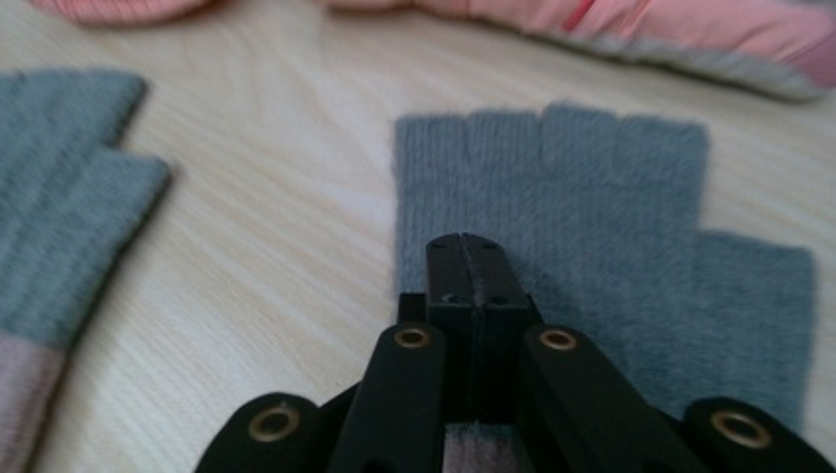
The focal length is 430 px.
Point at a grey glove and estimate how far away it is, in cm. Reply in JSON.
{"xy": [592, 198], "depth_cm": 11.2}
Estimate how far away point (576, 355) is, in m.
0.066
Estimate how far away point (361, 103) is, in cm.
15.5
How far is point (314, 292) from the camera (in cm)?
13.0
